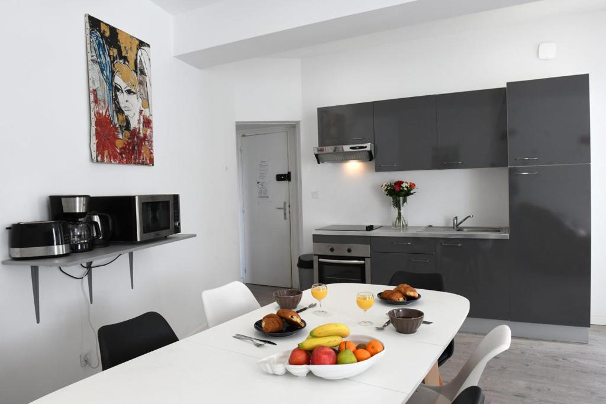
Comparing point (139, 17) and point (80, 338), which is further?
point (139, 17)

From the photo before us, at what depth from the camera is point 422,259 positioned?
152 inches

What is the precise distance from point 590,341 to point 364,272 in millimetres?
1954

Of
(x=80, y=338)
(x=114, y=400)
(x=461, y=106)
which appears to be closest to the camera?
(x=114, y=400)

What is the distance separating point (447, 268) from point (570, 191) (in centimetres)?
118

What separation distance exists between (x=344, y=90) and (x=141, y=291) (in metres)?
3.04

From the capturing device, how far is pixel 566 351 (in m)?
3.26

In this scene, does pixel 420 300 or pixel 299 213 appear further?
pixel 299 213

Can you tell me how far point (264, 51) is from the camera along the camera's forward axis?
359 cm

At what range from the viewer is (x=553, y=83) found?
3.38 meters

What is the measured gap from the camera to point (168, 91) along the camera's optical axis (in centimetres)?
349

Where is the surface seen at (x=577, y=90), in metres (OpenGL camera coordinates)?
(2.22, 0.90, -3.31)

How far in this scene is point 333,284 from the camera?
2.51 meters

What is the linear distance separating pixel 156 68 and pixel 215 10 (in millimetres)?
684

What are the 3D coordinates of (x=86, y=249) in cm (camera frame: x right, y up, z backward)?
(-120, -26, -227)

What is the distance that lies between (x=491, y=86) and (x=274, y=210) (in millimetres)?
2949

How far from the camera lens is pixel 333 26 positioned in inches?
120

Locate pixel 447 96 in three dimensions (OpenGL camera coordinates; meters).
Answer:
(1.38, 1.00, -3.91)

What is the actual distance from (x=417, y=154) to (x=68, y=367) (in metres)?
3.36

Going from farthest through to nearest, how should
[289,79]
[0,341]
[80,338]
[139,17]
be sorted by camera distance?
[289,79] → [139,17] → [80,338] → [0,341]

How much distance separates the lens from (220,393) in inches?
47.4

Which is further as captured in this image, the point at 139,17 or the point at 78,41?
the point at 139,17

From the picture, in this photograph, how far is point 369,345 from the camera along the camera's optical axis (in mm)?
1316
